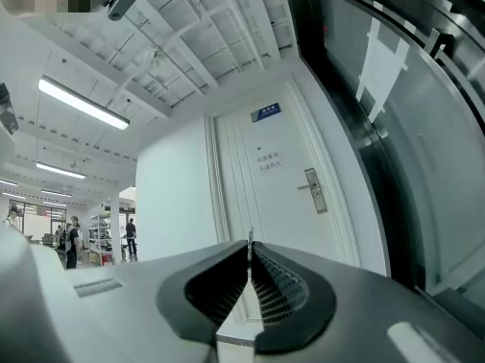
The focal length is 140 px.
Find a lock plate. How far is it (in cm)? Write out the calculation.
Position in the image: (313, 190)
Edge pixels: (309, 169), (322, 212)
Size in pixels = sqrt((322 - 309)^2 + (212 - 169)^2) = 45 px
Real size: about 32.1 cm
Distance = focal length * real size / size in pixels = 140 * 32.1 / 45 = 99.9 cm
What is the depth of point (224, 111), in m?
1.455
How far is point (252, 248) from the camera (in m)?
0.097
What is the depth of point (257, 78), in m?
1.402
